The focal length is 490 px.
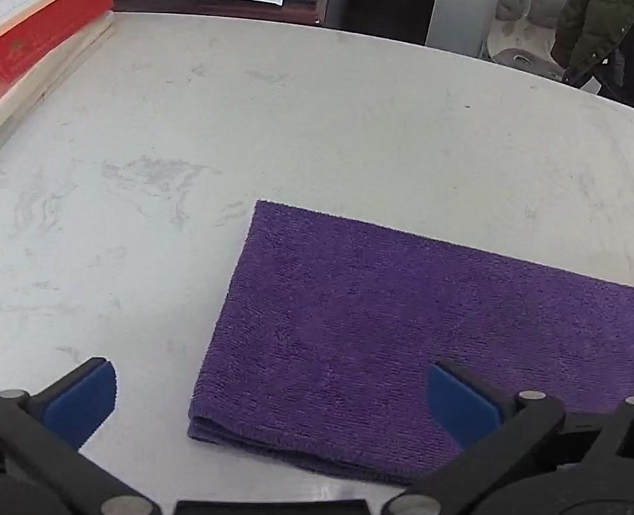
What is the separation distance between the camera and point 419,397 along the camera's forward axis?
247mm

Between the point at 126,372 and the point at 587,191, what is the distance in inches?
15.19

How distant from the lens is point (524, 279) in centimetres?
30.6

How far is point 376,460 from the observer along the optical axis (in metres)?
0.223

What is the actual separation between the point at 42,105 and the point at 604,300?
48.8 centimetres

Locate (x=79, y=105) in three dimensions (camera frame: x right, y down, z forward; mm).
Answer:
(-209, -136, 381)

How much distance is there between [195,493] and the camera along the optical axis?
209 mm

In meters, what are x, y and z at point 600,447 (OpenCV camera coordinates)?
(0.049, 0.032, 0.069)

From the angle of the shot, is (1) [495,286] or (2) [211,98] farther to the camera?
(2) [211,98]

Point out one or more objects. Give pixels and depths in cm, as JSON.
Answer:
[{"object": "white marble table", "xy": [130, 194], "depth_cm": 32.1}, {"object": "purple towel", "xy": [444, 338], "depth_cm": 27.1}]

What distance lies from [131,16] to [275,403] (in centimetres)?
48.6

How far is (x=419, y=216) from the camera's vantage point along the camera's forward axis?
33.7cm

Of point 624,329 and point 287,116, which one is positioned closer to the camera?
point 624,329

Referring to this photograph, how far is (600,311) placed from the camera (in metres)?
0.297

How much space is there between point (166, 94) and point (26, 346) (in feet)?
0.835

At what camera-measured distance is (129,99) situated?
0.390 meters

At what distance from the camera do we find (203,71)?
42.7cm

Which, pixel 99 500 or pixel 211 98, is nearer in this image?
pixel 99 500
